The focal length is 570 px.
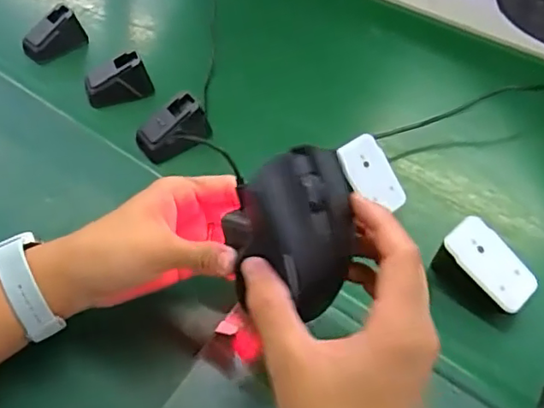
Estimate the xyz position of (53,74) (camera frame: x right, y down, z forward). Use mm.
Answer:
(-247, -145, 603)

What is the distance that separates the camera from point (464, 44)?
64.5 centimetres

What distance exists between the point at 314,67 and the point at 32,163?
0.352 meters

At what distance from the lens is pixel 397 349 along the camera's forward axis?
29.2 centimetres

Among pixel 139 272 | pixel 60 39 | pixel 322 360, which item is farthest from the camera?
pixel 60 39

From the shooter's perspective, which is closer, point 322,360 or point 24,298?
point 322,360

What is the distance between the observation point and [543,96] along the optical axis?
59.2 centimetres

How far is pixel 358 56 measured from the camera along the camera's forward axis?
67.7 cm

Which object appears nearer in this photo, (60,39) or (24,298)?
(24,298)

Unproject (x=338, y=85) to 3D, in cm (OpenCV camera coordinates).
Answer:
(7.7, -14.5, 69.4)

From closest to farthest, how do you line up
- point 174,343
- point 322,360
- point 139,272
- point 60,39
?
point 322,360
point 139,272
point 174,343
point 60,39

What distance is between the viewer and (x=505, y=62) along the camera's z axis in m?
0.632

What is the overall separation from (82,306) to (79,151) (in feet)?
0.683

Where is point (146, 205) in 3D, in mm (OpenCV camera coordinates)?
(-87, 1, 382)

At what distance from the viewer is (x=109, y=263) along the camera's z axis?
367 mm

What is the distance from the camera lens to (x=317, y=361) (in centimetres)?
30.2

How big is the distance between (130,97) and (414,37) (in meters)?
0.329

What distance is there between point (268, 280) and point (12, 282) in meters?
0.181

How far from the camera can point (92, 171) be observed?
0.541 m

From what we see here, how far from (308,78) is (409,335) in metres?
0.460

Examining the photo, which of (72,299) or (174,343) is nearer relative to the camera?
(72,299)

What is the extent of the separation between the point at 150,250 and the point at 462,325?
0.802 feet

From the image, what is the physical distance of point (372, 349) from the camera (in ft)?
0.973
